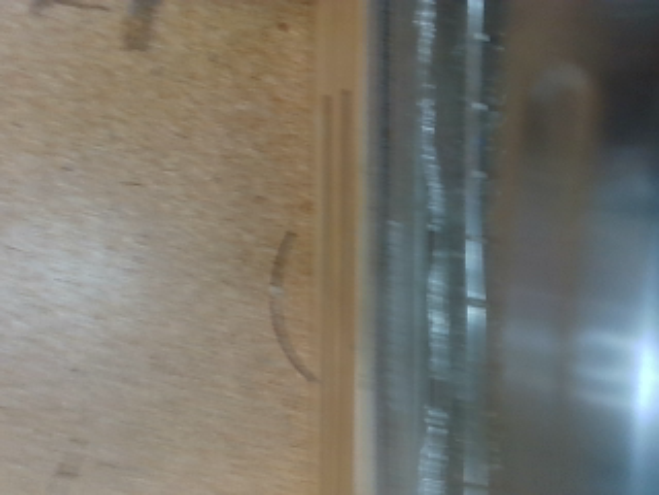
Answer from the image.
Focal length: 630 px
Distance from the surface at [54, 460] to the surface at [196, 262], in cm? Tell me briefly.
Answer:
They're about 10.5 centimetres apart.
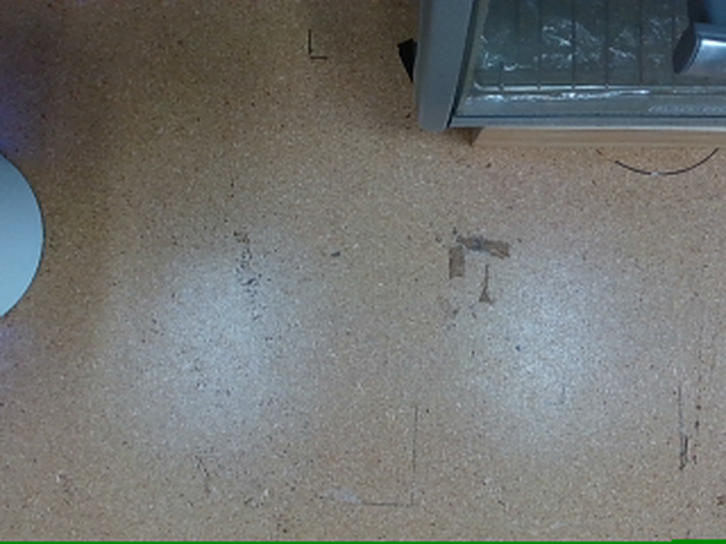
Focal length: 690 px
Distance from the surface at [234, 309] to the surface at [414, 486], in cm? Tell me briefly.
Answer:
They're about 18.4 centimetres apart.
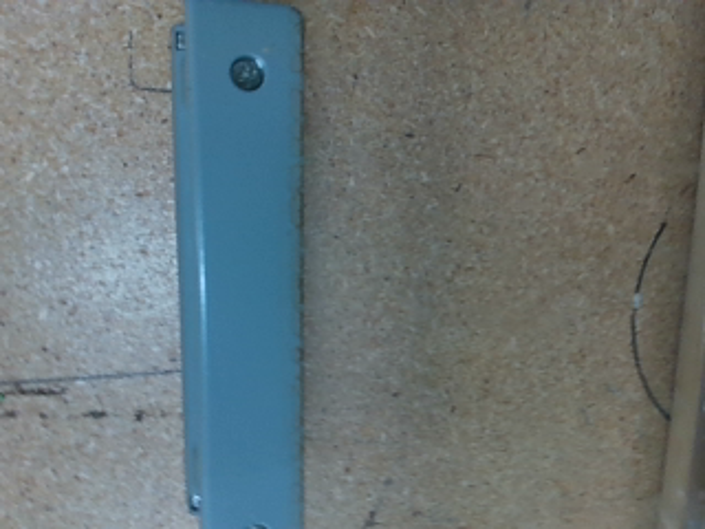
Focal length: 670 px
Distance from the surface at [428, 382] to the surface at [335, 364], in cm? Tell me briefly.
Answer:
They're about 3.3 centimetres apart.
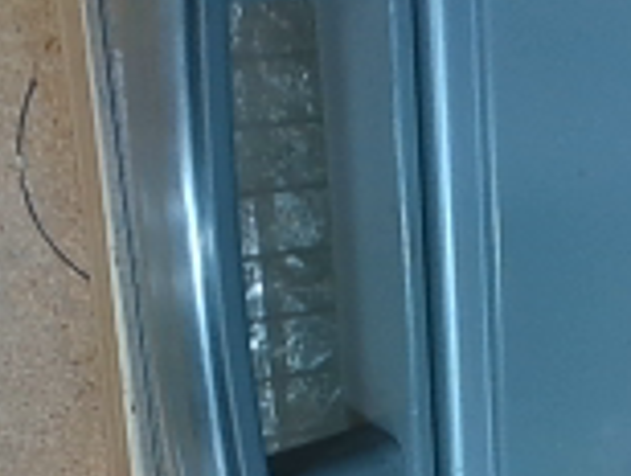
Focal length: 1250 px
Distance from the surface at [14, 38] to the surface at [600, 71], in cm? Tell me briefly.
Answer:
They're about 26.1 centimetres apart.
